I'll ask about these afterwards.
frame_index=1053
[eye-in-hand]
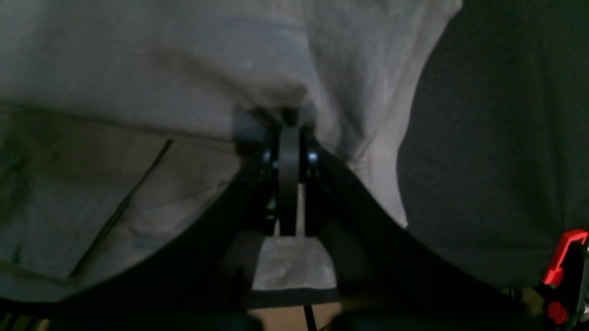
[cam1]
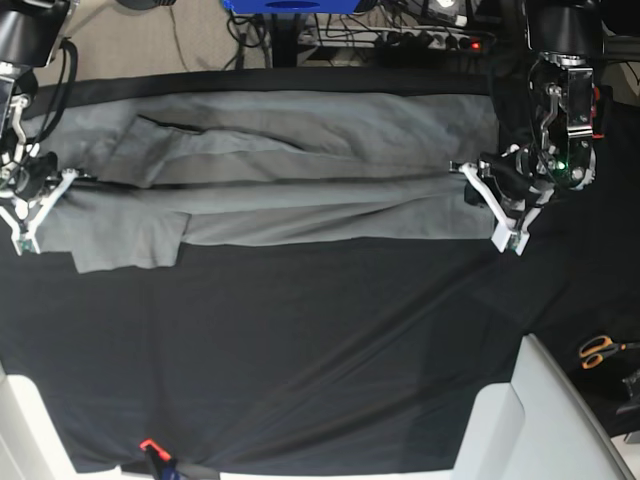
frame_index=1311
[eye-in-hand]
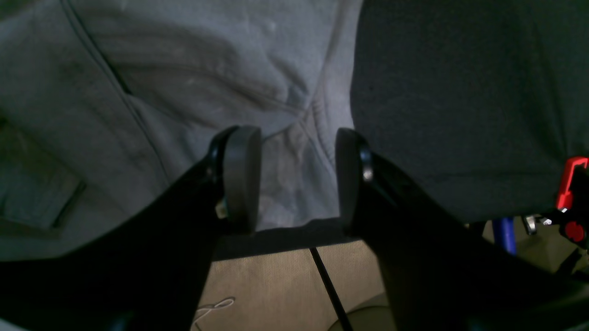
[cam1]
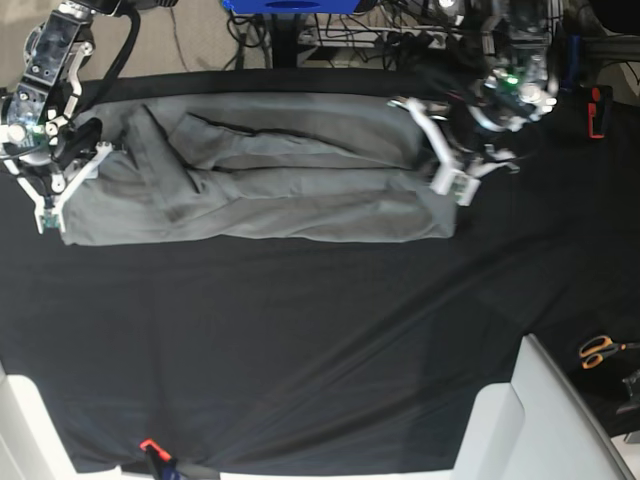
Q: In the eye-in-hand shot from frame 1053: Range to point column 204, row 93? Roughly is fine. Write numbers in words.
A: one hundred twenty-five millimetres
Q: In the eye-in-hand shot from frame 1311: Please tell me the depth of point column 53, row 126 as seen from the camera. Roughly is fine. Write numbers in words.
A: one hundred thirty-five millimetres
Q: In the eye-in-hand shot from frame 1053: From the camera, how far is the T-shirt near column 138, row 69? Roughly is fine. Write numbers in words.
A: one hundred eighteen millimetres
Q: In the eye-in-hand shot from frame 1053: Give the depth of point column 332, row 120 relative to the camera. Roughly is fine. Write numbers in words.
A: one hundred thirty-eight millimetres
